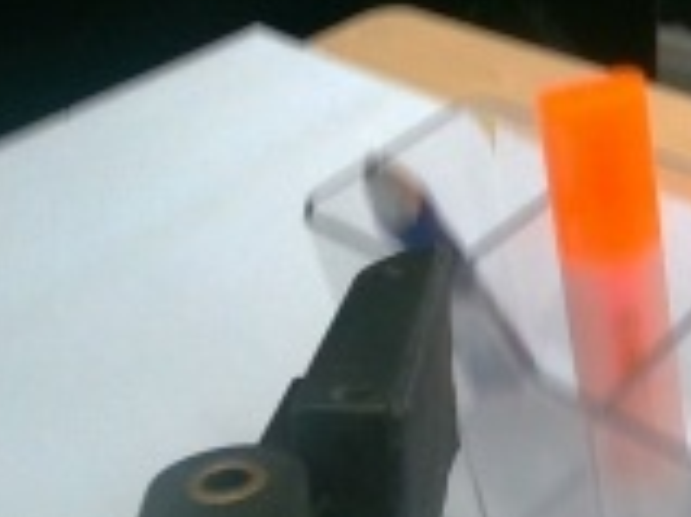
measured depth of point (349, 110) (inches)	19.1
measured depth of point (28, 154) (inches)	20.3
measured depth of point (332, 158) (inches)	17.7
